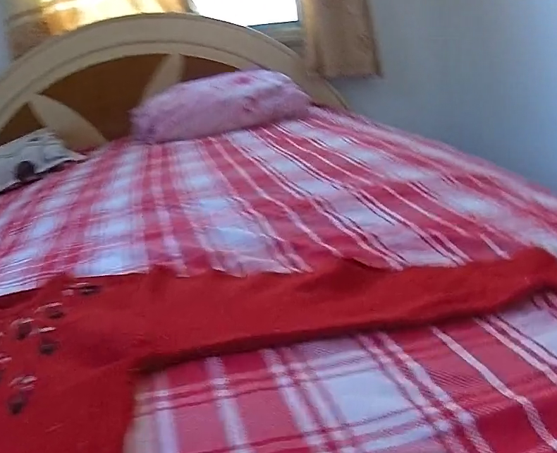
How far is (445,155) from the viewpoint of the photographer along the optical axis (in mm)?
880

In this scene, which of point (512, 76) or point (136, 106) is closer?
point (512, 76)

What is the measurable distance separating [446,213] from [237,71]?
144.3 cm

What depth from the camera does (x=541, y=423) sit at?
8.01 inches

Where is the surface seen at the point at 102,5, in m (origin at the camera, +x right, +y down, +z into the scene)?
(-0.709, -1.020, 1.618)

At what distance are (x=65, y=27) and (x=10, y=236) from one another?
4.121 ft

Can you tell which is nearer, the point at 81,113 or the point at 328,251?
the point at 328,251

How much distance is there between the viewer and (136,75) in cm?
170.8

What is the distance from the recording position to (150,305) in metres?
0.406

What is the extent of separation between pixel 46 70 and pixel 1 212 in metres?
0.892

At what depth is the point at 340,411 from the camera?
0.791 ft

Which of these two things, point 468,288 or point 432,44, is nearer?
point 468,288

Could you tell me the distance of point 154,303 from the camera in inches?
16.12

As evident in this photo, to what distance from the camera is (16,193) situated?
1.233 m

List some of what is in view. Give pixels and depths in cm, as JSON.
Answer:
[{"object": "sweater", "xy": [10, 394], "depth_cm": 29.8}]

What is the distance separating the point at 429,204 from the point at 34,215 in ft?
2.666

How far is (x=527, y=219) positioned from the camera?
1.732 ft

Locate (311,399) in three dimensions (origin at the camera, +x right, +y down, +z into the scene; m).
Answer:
(0.022, 0.107, 0.255)
